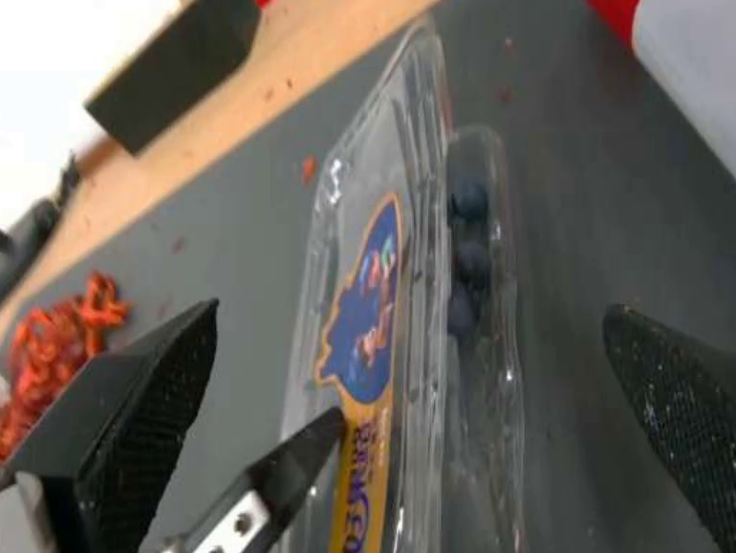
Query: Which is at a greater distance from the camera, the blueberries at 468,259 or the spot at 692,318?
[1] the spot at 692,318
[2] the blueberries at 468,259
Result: 2
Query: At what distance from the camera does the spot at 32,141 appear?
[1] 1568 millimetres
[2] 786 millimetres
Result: 2
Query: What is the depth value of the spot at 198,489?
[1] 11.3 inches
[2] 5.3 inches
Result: 1
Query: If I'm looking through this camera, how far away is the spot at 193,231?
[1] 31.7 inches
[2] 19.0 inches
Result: 2
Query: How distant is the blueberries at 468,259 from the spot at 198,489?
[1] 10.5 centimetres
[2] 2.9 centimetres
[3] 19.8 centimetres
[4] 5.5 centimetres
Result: 3
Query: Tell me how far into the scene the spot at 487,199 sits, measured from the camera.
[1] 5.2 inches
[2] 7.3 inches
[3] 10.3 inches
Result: 3
